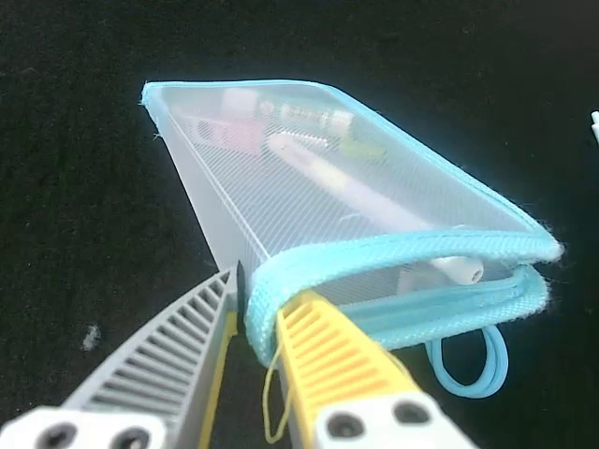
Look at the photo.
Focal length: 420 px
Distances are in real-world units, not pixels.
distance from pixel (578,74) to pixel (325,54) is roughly 23.7 cm
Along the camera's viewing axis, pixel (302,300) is 11.9 cm out.
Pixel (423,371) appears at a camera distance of 25.6 cm.
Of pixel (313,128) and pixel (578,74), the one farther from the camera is pixel (578,74).
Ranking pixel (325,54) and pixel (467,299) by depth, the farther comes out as pixel (325,54).
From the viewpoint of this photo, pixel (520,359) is 26.3 cm away.
